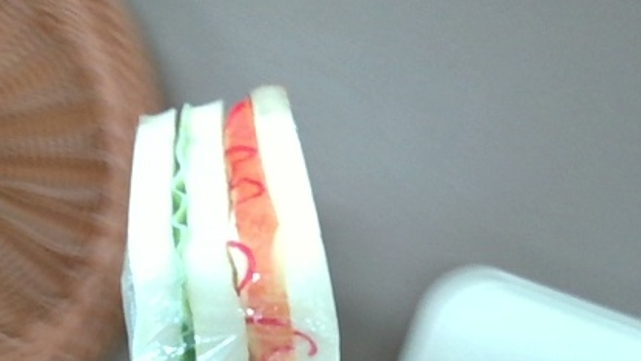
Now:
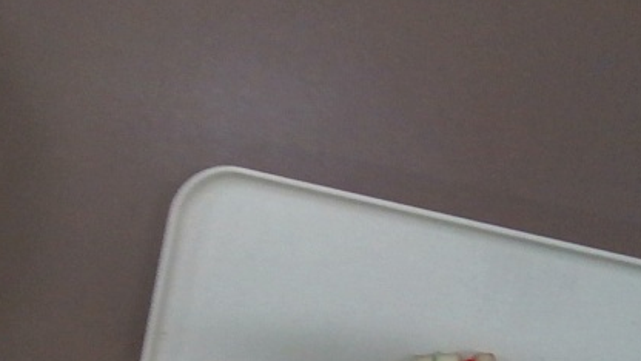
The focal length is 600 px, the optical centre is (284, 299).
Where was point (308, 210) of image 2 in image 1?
[560, 318]
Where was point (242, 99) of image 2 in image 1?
[510, 198]
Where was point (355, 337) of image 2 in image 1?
out of view
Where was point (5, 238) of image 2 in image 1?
hidden
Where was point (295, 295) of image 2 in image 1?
out of view
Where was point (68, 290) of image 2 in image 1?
out of view
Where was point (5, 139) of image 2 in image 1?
hidden
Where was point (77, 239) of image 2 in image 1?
hidden
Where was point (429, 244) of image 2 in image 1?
out of view
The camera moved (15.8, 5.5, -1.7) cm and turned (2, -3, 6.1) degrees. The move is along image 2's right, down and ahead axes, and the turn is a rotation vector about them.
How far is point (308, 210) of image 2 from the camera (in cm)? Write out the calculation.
Match in image 1: (560, 318)
Lens distortion: small
Without the rotation = (560, 318) rotated by (-2, 3, -6.1) degrees = (601, 308)
Disparity in x = 601 - 308 = 293 px
Pixels from centre = 601 - 284 = 317 px
Depth = (focal length · move right - pixels from centre · move ahead) / disparity = (600 · 15.8 - 317 · (-1.7)) / 293 = (9480 - (-538.9)) / 293 = 10018.9 / 293 = 34.2 cm
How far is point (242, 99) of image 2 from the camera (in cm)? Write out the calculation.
Match in image 1: (510, 198)
Lens distortion: small
Without the rotation = (510, 198) rotated by (-2, 3, -6.1) degrees = (534, 192)
Disparity in x = 534 - 242 = 292 px
Pixels from centre = 534 - 284 = 250 px
Depth = (focal length · move right - pixels from centre · move ahead) / disparity = (600 · 15.8 - 250 · (-1.7)) / 292 = (9480 - (-425)) / 292 = 9905 / 292 = 33.9 cm
